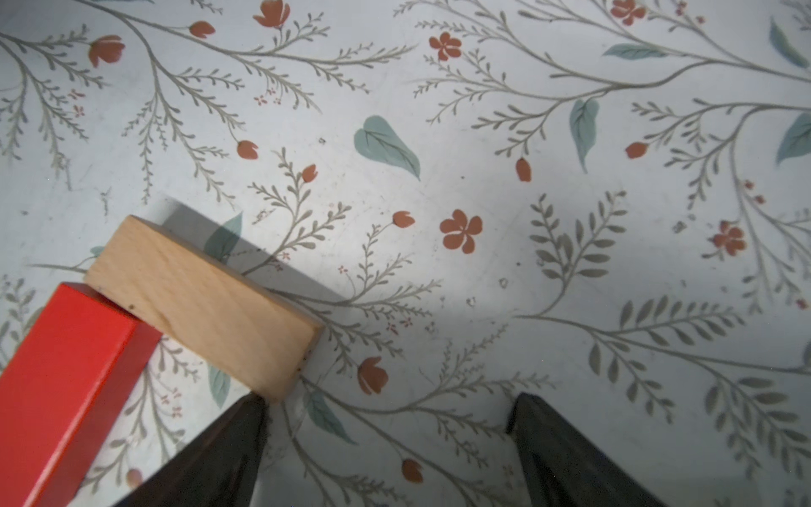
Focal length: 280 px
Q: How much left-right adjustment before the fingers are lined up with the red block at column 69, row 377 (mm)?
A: For the fingers to line up with the red block at column 69, row 377, the hand should shift 98 millimetres left.
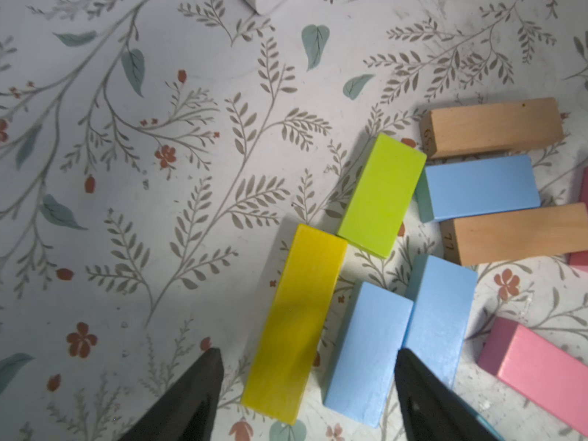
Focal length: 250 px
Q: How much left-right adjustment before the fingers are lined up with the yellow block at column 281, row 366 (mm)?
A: For the fingers to line up with the yellow block at column 281, row 366, the hand should shift 13 millimetres left.
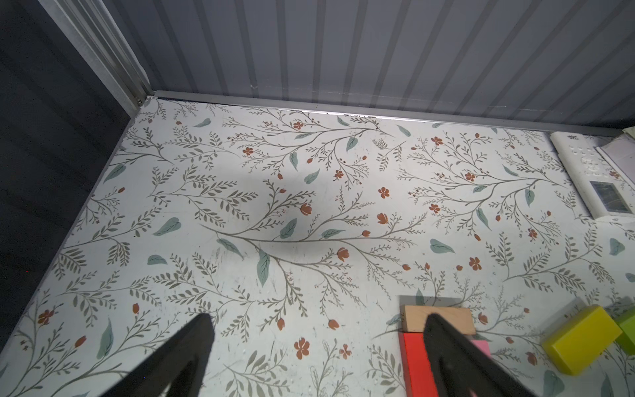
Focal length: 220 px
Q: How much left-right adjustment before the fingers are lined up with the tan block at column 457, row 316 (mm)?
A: For the fingers to line up with the tan block at column 457, row 316, the hand should shift 153 millimetres right.
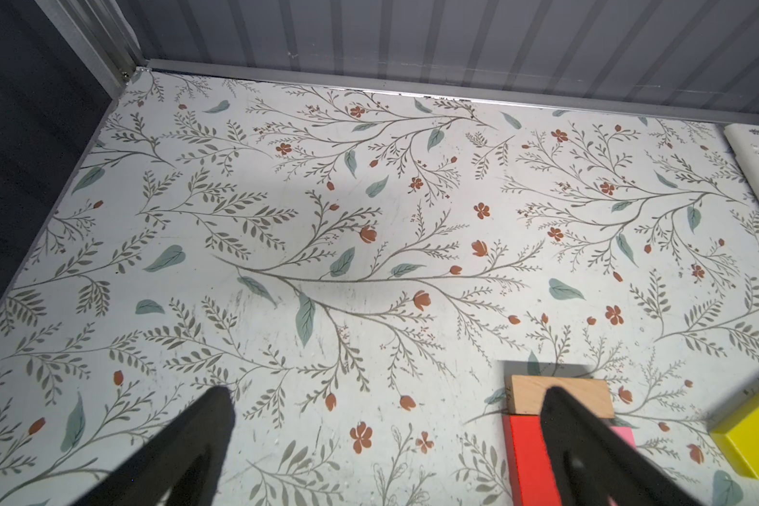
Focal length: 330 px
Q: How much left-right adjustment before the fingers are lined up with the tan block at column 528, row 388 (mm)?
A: For the fingers to line up with the tan block at column 528, row 388, the hand should shift 107 millimetres right.
